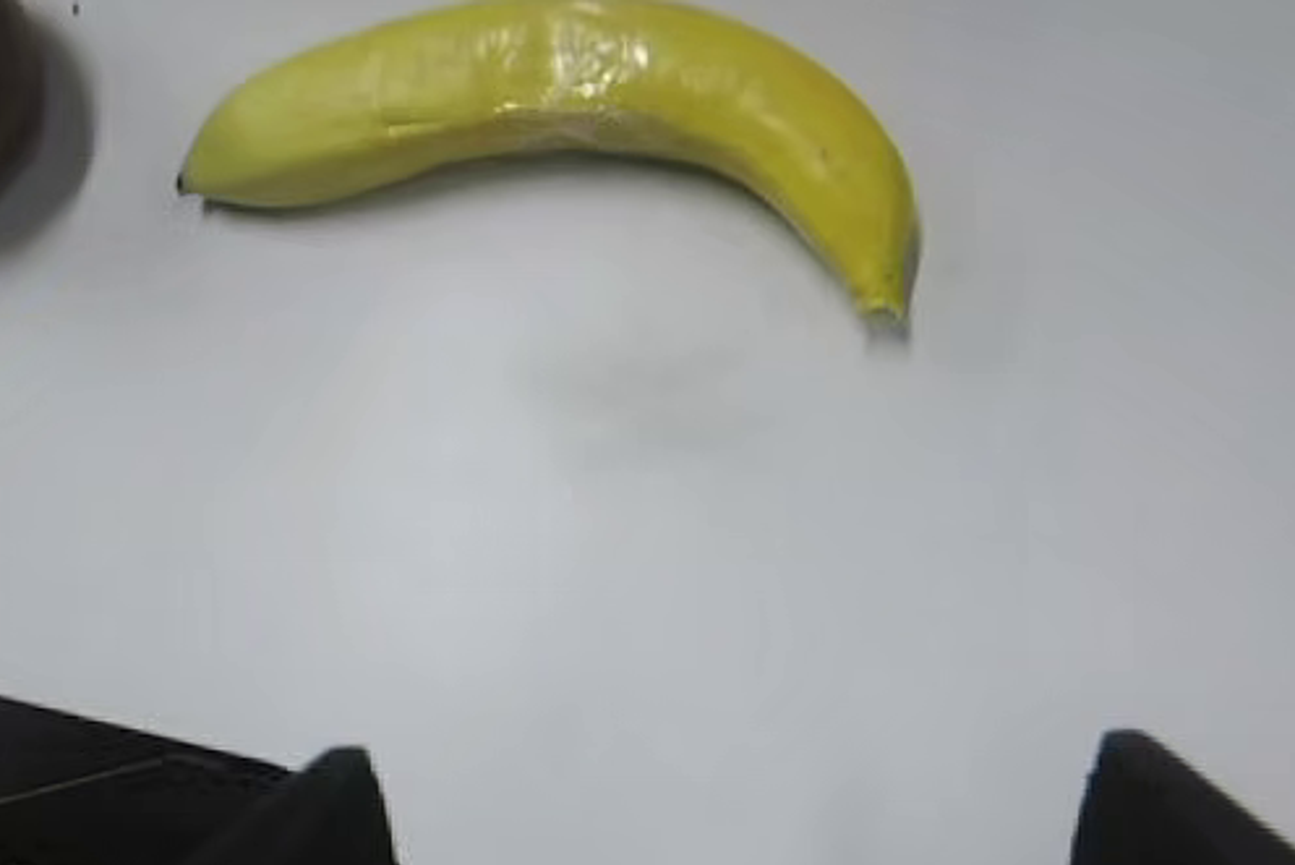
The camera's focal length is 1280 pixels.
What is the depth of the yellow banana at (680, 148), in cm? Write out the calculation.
True size ≈ 15.0 cm
Endpoints: (262, 71), (912, 191)
Apparent size = √((912 - 262)² + (191 - 71)²) = 661 px
Distance from the camera = focal length · true size / apparent size = 1280 · 15.0 / 661 = 29.0 cm
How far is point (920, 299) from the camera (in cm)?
31.5
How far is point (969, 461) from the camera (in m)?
0.311
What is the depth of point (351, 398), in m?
0.314
